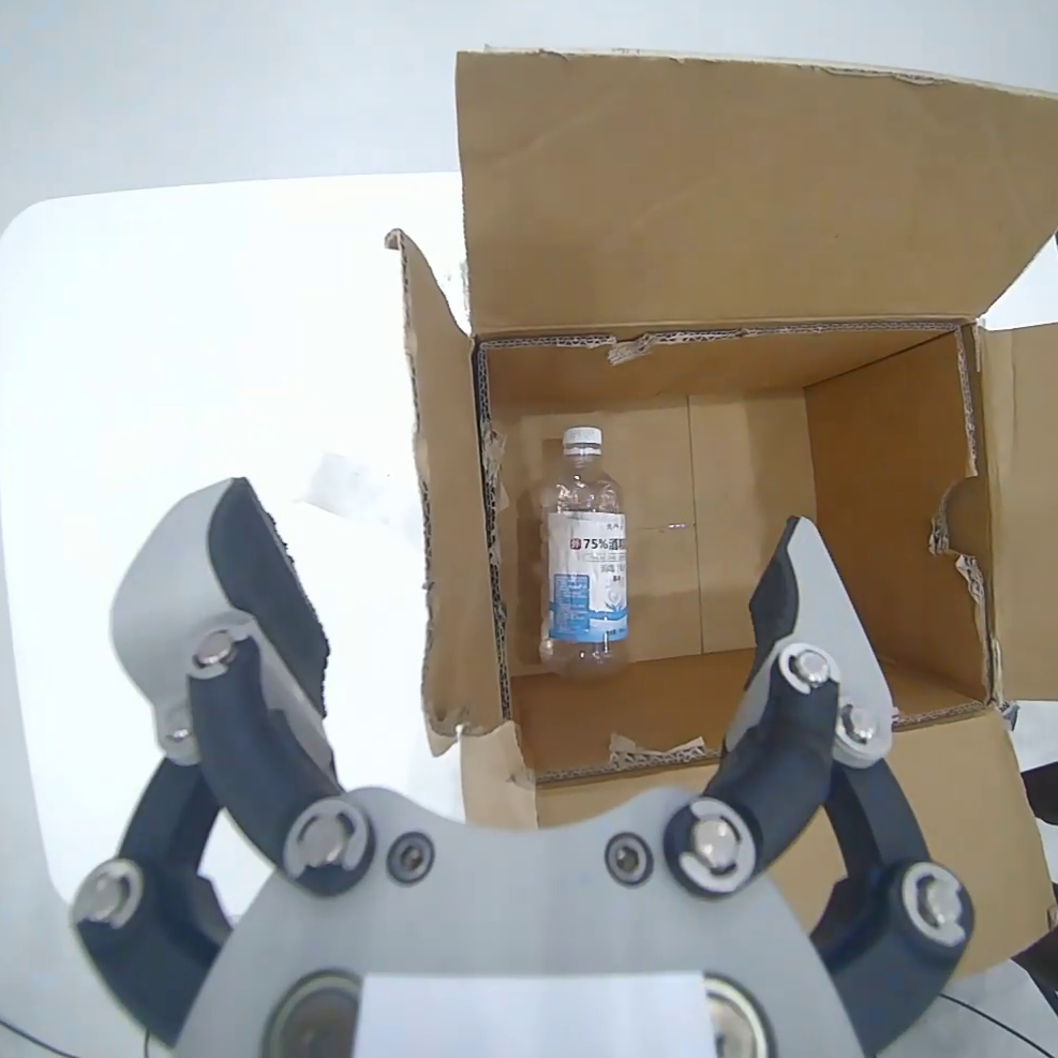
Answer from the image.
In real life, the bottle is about 186 mm long.
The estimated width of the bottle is 58 mm.
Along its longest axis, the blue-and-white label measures 93 mm.
